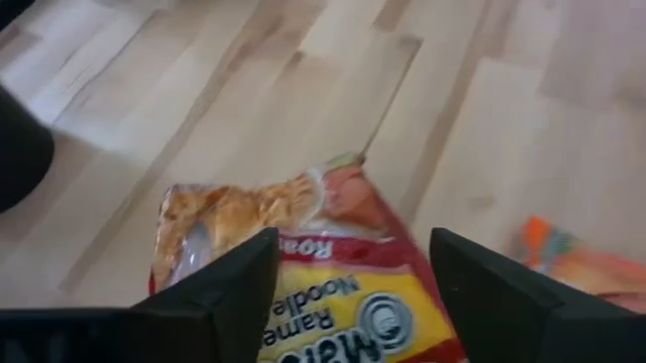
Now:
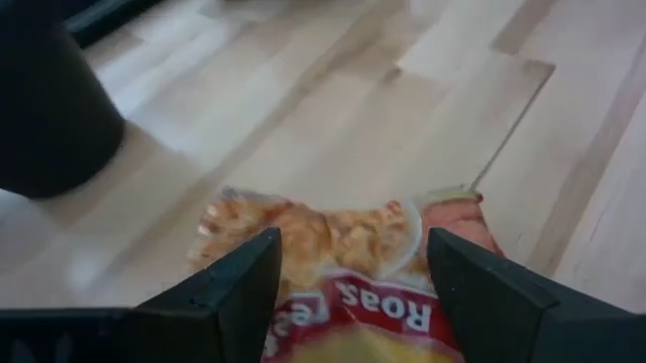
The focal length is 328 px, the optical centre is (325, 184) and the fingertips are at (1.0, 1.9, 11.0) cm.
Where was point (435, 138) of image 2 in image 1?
[334, 113]
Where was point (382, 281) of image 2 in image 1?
[299, 232]
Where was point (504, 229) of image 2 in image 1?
[386, 178]
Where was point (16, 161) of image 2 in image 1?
out of view
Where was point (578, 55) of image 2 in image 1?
[438, 29]
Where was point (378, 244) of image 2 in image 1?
[292, 207]
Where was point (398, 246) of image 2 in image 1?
[308, 205]
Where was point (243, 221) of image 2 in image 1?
[193, 207]
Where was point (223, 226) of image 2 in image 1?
[178, 214]
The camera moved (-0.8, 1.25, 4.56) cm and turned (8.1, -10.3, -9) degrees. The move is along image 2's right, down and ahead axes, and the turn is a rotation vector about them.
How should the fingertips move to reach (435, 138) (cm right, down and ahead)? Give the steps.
Same point in image 1: (334, 113)
Lens distortion: small
With the camera's turn undone = (334, 113) rotated by (-8.1, 10.3, 9) degrees = (401, 166)
Shift in x = 401 - 435 = -34 px
Pixels from centre = 401 - 325 = 76 px
Depth = (focal length · move right - pixels from centre · move ahead) / shift = (328 · (-0.8) - 76 · 4.56) / (-34) = (-262.4 - 346.56) / (-34) = -608.96 / (-34) = 17.9 cm
Right of the camera = (x - centre x) · depth / focal length = (435 - 325) · 17.9 / 328 = 6.0 cm
Down from the camera = (y - centre y) · depth / focal length = (138 - 184) · 17.9 / 328 = -2.5 cm
From the fingertips = (right, down, depth) - fingertips = (6.0, -2.5, 17.9) - (1.0, 1.9, 11.0) = (5.0, -4.4, 6.9) cm
Would closing now pinch that exact spot? no
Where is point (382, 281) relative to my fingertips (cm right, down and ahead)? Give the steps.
Same point in image 1: (299, 232)
Lens distortion: small
With the camera's turn undone = (299, 232) rotated by (-8.1, 10.3, 9) degrees = (347, 280)
Shift in x = 347 - 382 = -35 px
Pixels from centre = 347 - 325 = 22 px
Depth = (focal length · move right - pixels from centre · move ahead) / shift = (328 · (-0.8) - 22 · 4.56) / (-35) = (-262.4 - 100.32) / (-35) = -362.72 / (-35) = 10.4 cm
Right of the camera = (x - centre x) · depth / focal length = (382 - 325) · 10.4 / 328 = 1.8 cm
Down from the camera = (y - centre y) · depth / focal length = (281 - 184) · 10.4 / 328 = 3.1 cm
From the fingertips = (right, down, depth) - fingertips = (1.8, 3.1, 10.4) - (1.0, 1.9, 11.0) = (0.8, 1.2, -0.6) cm
Would closing now pinch that exact spot? yes
